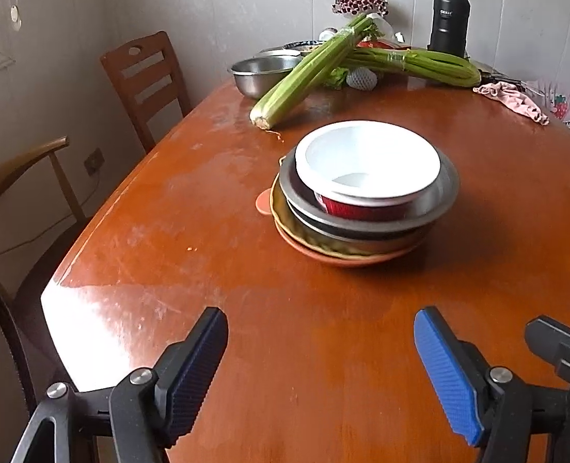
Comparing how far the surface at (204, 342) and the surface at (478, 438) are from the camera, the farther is the surface at (204, 342).
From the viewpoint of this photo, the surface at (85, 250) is 31 centimetres away.
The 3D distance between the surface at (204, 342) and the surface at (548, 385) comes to 23 centimetres.
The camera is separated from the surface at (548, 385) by 15 centimetres.
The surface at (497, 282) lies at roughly 23 centimetres from the camera.
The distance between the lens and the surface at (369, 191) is 19 centimetres.
